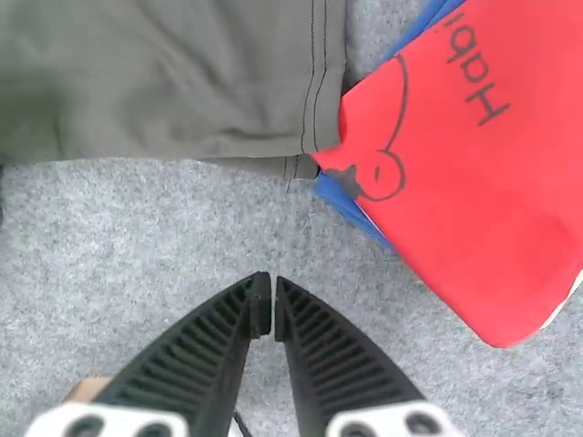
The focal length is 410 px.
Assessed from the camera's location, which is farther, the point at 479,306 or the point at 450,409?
the point at 450,409

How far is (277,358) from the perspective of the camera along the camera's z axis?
0.262 metres

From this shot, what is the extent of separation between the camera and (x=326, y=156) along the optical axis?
21.2cm

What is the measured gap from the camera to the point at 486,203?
200 millimetres

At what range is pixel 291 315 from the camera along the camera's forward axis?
116 millimetres

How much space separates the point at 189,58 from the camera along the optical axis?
234 mm

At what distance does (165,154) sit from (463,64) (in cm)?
16.7

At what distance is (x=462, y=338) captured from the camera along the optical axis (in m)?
0.283

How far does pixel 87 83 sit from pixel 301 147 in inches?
4.98

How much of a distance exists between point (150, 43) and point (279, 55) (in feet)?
0.235

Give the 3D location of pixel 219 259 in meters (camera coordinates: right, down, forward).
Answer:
(-0.044, 0.028, 0.259)

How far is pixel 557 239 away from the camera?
0.640 ft

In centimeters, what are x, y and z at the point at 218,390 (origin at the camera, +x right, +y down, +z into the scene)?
(-1.5, 3.8, 8.9)

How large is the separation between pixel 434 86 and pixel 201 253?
162 mm

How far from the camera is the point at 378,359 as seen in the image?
0.094 m

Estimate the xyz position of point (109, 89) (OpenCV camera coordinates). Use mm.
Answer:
(-101, -71, 235)

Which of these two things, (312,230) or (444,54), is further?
(312,230)

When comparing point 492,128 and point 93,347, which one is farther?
point 93,347

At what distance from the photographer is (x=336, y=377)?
9.0cm

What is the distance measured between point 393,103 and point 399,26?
0.205 ft

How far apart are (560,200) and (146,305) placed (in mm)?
237
